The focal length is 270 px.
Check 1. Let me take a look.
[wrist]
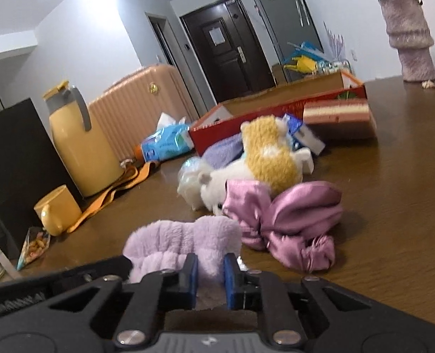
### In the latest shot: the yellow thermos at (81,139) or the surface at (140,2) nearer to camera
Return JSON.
{"answer": "yellow thermos at (81,139)"}

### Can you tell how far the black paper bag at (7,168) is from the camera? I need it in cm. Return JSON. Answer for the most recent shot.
{"answer_cm": 45.7}

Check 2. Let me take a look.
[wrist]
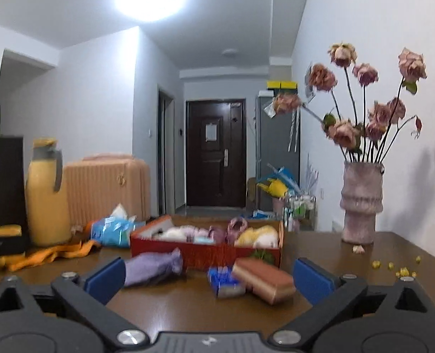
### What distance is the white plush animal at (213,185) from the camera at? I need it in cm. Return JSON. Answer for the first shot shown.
{"answer_cm": 28.7}

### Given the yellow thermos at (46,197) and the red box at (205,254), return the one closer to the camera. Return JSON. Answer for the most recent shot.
{"answer": "red box"}

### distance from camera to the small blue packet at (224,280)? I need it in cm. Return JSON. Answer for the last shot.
{"answer_cm": 42.8}

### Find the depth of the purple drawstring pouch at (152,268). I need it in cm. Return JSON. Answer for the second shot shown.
{"answer_cm": 45.2}

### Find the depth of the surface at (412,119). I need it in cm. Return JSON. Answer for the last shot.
{"answer_cm": 66.7}

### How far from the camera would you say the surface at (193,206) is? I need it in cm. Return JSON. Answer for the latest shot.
{"answer_cm": 509.6}

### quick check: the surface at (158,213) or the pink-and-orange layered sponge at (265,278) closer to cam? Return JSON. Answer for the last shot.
{"answer": "pink-and-orange layered sponge at (265,278)"}

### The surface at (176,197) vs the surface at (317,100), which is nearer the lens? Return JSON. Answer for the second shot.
{"answer": "surface at (317,100)"}

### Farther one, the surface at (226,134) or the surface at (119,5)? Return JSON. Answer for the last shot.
{"answer": "surface at (226,134)"}

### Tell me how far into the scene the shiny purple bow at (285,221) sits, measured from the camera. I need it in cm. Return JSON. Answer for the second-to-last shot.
{"answer_cm": 19.7}

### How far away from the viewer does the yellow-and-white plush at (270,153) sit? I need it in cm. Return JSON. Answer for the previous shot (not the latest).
{"answer_cm": 27.9}

